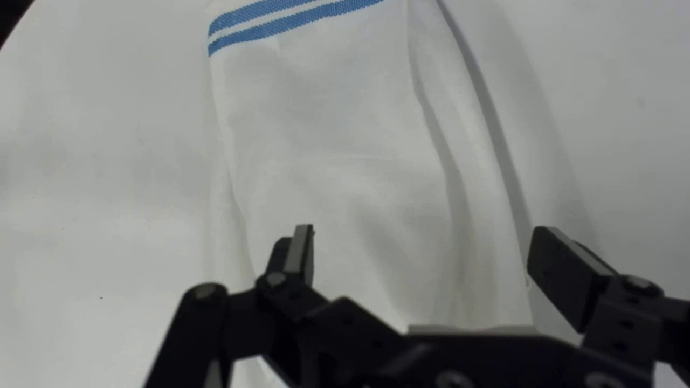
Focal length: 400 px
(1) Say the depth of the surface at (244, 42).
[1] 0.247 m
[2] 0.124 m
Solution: 1
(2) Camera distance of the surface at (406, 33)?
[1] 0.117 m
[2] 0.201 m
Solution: 2
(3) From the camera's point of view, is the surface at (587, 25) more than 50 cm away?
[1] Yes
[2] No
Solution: 2
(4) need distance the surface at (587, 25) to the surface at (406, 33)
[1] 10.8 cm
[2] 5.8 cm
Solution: 1
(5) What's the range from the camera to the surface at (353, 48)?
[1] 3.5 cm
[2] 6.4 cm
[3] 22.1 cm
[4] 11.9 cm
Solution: 3
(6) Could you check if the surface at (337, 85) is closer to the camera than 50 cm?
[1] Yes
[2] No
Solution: 1
